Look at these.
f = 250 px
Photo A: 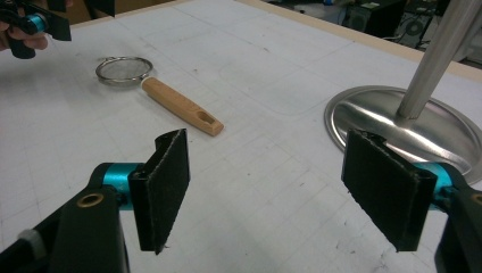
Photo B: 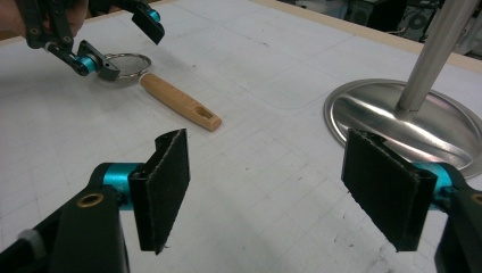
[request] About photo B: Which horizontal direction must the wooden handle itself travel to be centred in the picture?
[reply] Right.
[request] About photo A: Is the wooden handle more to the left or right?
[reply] Left.
